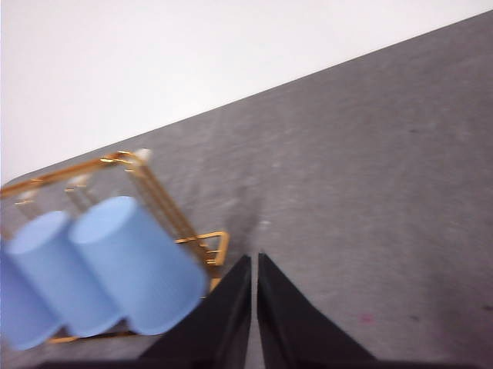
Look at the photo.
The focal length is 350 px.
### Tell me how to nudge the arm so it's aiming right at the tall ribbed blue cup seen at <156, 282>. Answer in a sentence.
For a straight-on approach to the tall ribbed blue cup seen at <156, 282>, shift the end effector 8.0 cm left and 10.9 cm down.

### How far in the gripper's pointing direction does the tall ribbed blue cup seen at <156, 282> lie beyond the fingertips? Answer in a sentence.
The forward distance from the fingertips along the tool axis to the tall ribbed blue cup seen at <156, 282> is 13.5 cm.

